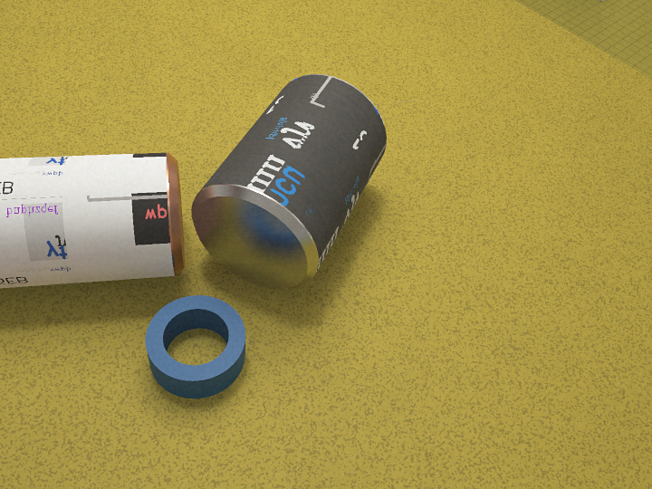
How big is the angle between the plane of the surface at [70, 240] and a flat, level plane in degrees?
approx. 58 deg
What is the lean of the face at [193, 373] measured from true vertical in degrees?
approx. 90 deg
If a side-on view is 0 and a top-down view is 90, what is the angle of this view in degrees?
approx. 51 deg
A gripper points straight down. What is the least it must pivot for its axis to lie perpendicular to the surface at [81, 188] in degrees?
approx. 16 deg
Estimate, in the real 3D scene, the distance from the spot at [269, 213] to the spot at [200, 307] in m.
approx. 0.06 m
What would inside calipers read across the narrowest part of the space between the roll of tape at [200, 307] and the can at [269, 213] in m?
approx. 0.03 m
